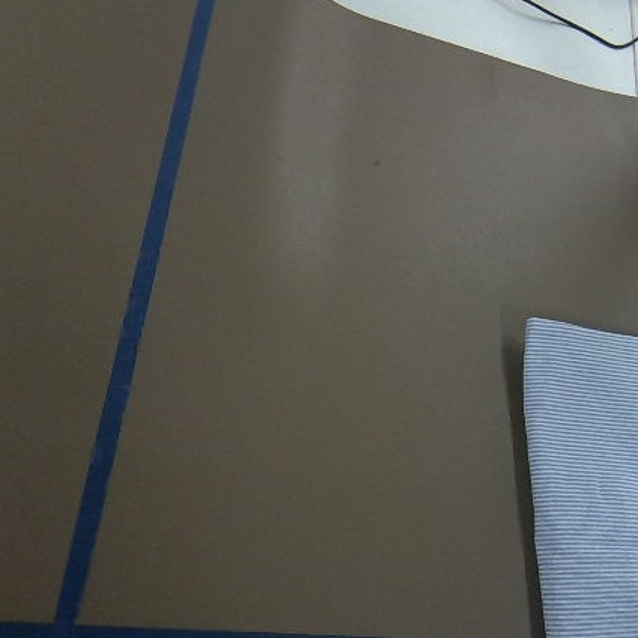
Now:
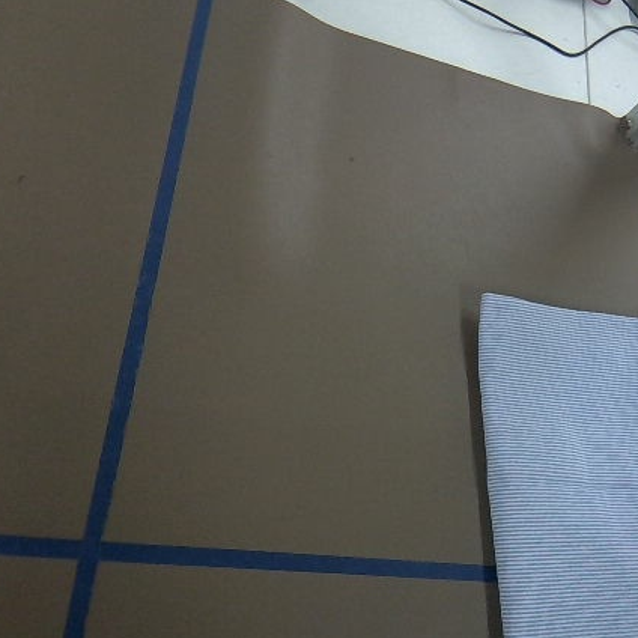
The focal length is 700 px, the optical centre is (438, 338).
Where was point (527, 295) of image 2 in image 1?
[580, 320]
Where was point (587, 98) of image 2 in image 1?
[636, 93]
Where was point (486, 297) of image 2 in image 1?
[533, 322]
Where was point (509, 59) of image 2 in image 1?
[550, 51]
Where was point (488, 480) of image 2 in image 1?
[536, 540]
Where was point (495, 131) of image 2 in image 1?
[540, 130]
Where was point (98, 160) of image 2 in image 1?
[83, 165]
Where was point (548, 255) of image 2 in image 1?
[602, 271]
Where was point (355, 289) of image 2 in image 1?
[381, 314]
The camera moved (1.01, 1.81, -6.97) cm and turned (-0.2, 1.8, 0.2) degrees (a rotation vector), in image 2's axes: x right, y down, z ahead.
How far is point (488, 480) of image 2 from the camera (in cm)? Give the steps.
In image 1: (536, 540)
Lens distortion: small
Corrected for the turn = (536, 540) rotated by (0.2, -1.8, -0.2) degrees = (514, 536)
Disparity in y = 536 - 480 = 56 px
Pixels from centre = 536 - 338 = 198 px
Depth = (focal length * move down - pixels from centre * move ahead) / disparity = (700 * 1.81 - 198 * (-6.97)) / 56 = (1267 - (-1380.06)) / 56 = 2647.06 / 56 = 47.3 cm
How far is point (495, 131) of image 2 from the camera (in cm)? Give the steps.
In image 1: (540, 130)
Lens distortion: small
Corrected for the turn = (540, 130) rotated by (0.2, -1.8, -0.2) degrees = (517, 128)
Disparity in x = 517 - 495 = 22 px
Pixels from centre = 517 - 438 = 79 px
Depth = (focal length * move right - pixels from centre * move ahead) / disparity = (700 * 1.01 - 79 * (-6.97)) / 22 = (707 - (-550.63)) / 22 = 1257.63 / 22 = 57.2 cm
